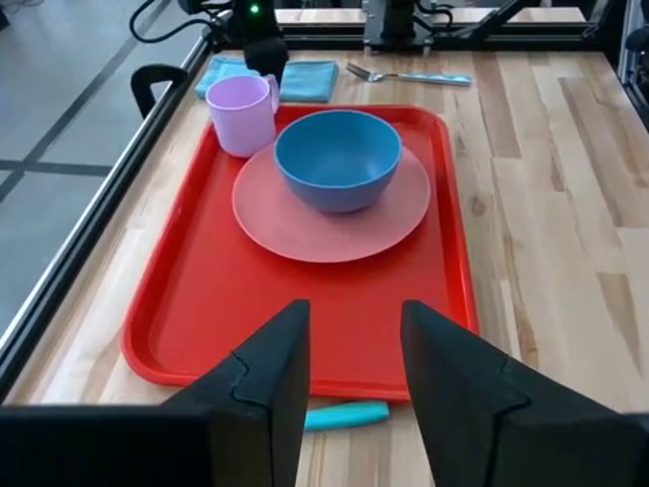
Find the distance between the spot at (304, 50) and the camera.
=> 0.834 m
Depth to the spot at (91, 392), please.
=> 0.418 m
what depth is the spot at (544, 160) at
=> 0.597 m
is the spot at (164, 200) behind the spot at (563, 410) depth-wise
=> yes
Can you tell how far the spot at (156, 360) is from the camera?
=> 0.433 m
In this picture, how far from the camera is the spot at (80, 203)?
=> 1.856 m
